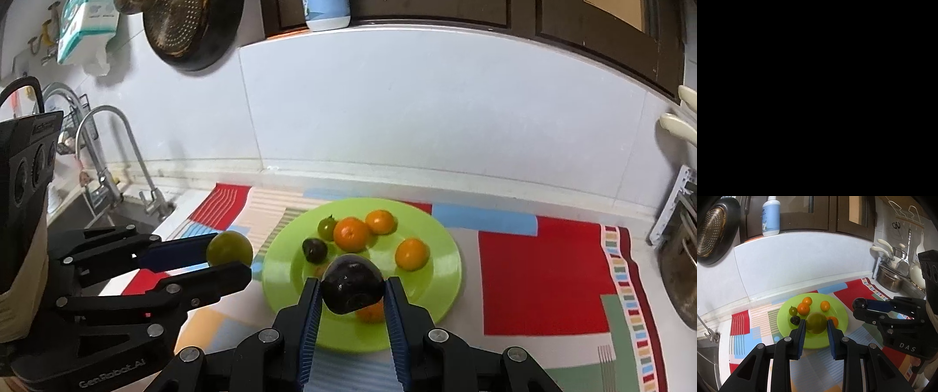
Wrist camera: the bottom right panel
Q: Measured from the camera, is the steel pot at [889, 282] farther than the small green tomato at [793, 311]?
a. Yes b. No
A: a
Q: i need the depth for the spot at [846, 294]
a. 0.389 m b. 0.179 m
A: a
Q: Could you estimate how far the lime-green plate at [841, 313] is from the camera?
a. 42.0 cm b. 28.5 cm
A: b
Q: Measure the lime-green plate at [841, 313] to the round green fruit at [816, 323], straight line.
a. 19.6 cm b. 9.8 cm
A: a
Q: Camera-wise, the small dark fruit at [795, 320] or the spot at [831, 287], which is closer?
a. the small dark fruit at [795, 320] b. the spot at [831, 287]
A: a
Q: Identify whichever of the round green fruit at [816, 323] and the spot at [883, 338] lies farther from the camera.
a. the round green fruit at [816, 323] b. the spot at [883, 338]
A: a
